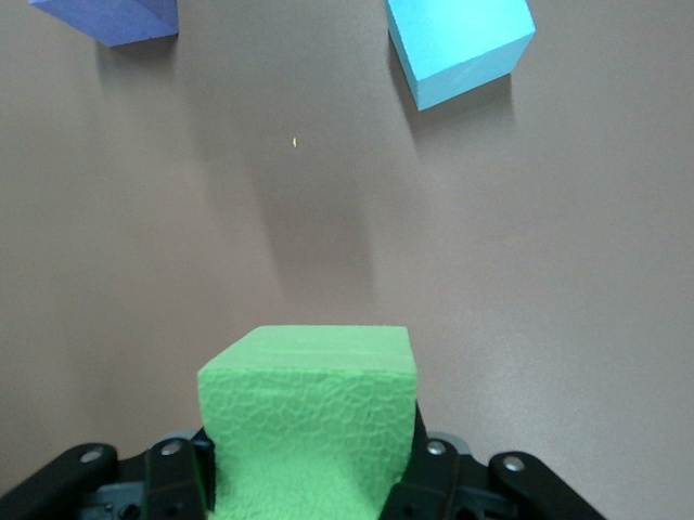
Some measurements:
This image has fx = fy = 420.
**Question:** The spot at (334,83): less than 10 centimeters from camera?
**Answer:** No

